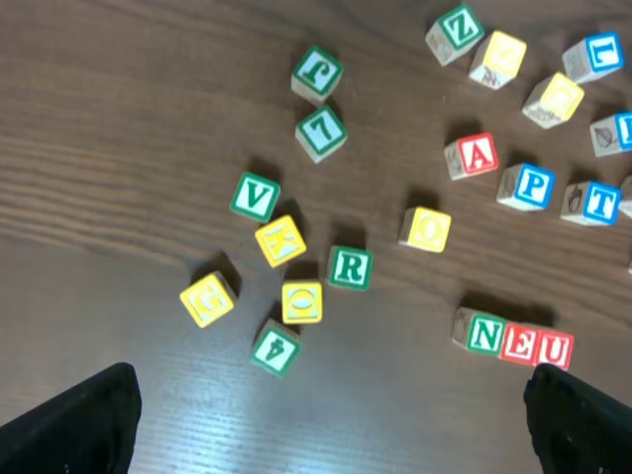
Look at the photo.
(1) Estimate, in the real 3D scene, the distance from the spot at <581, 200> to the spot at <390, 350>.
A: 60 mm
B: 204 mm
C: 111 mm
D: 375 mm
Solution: B
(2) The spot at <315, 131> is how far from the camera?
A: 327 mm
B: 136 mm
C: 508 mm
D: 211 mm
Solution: A
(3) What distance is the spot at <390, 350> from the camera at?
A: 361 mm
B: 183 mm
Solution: A
